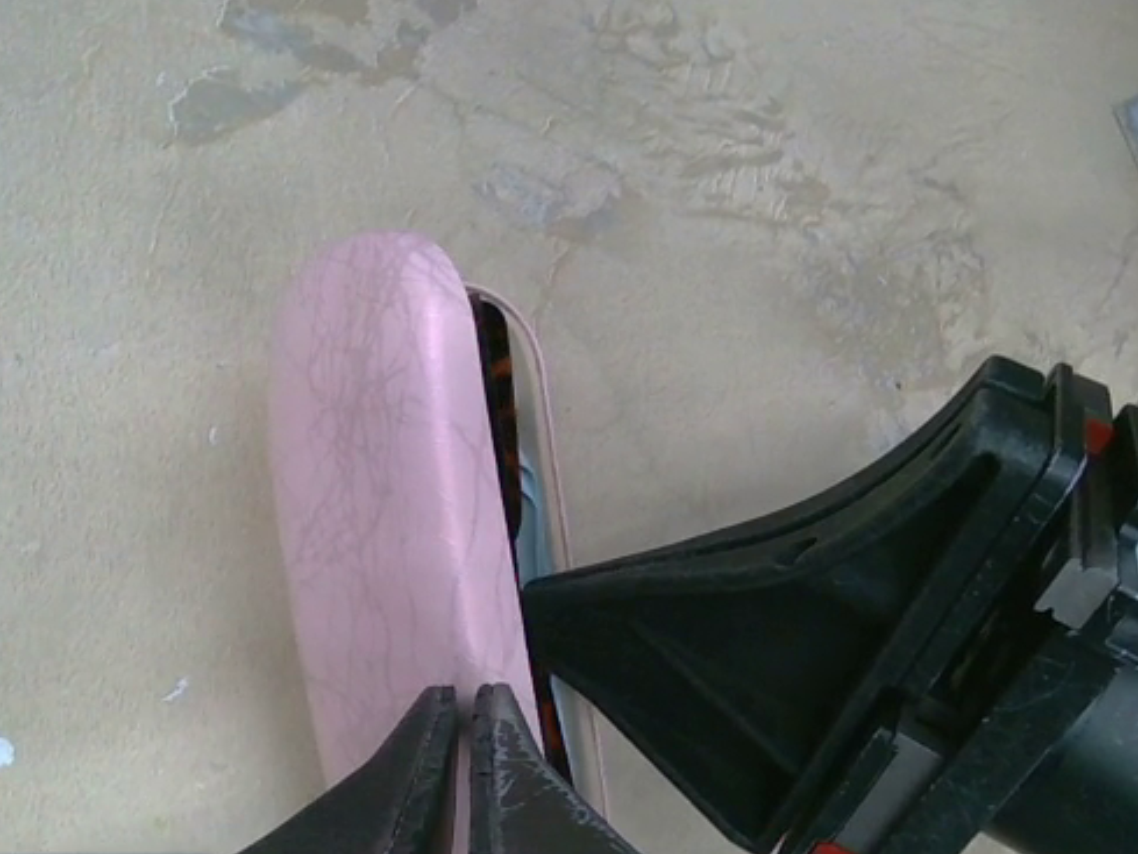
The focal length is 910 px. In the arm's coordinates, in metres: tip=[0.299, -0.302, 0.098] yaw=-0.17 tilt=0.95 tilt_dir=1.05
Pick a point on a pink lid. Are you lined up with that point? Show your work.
Pink lid: at (378, 452)
Where the gripper would land if lowered vertically: (330, 664)
Offset right in the picture ~ -0.012 m (measured in the arm's xy plane; from this camera angle, the point appears right of the landing spot)
Offset up in the picture ~ 0.043 m
Picture right, in the arm's axes = (cos(yaw), sin(yaw)) = (cos(-0.17), sin(-0.17)) = (0.986, -0.169)
Picture up, in the arm's axes = (-sin(yaw), cos(yaw)) = (0.169, 0.986)
Move = offset right * picture right + offset up * picture up = -0.012 * (0.986, -0.169) + 0.043 * (0.169, 0.986) = (-0.005, 0.044) m
Goal = tip + move = (0.299, -0.302) + (-0.005, 0.044) = (0.294, -0.258) m
Distance to move = sqrt((-0.005)**2 + 0.044**2) = 0.044 m
Lined up (within 0.02 m)? 0.044 >= 0.02, so no
